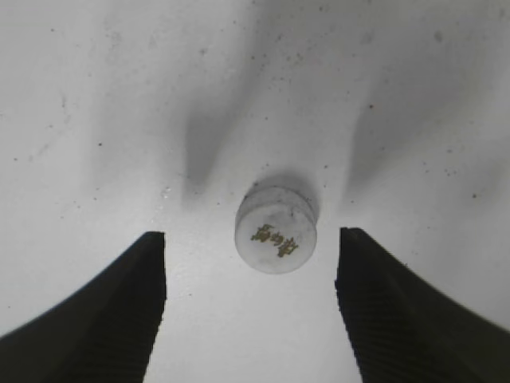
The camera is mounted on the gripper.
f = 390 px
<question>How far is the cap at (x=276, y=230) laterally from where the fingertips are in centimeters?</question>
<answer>right 0.8 cm</answer>
